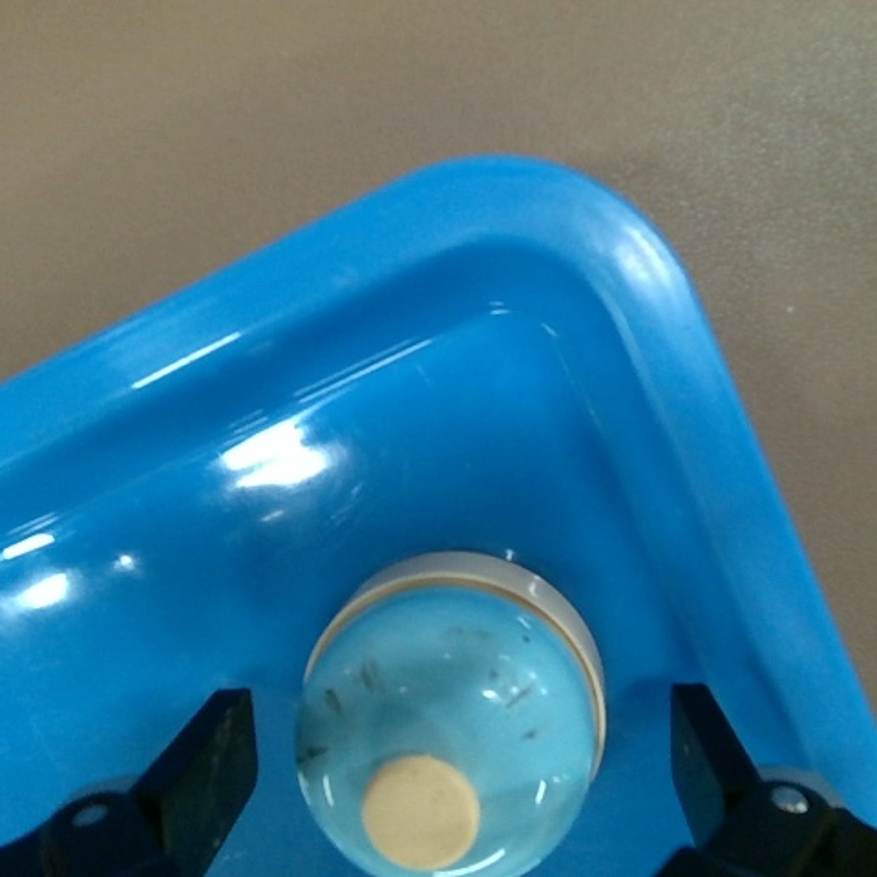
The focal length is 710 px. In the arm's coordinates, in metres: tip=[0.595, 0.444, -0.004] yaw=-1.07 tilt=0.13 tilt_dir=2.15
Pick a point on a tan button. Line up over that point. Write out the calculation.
Tan button: pixel (421, 813)
Going straight down, the gripper lands at: (462, 698)
Gap right in the image ≈ 0.002 m
Gap up in the image ≈ 0.004 m
Image right, in the arm's axes = (cos(yaw), sin(yaw)) = (cos(-1.07), sin(-1.07)) = (0.480, -0.877)
Image up, in the arm's axes = (-sin(yaw), cos(yaw)) = (0.877, 0.480)
Move = gap right × image right + gap up × image up = 0.002 × (0.480, -0.877) + 0.004 × (0.877, 0.480) = (0.004, 0.000) m
Target = tip + move = (0.595, 0.444) + (0.004, 0.000) = (0.599, 0.444) m
Length of the move = √(0.004² + 0.000²) = 0.004 m
Lined up already (within 0.02 m)? 0.004 < 0.02, so yes
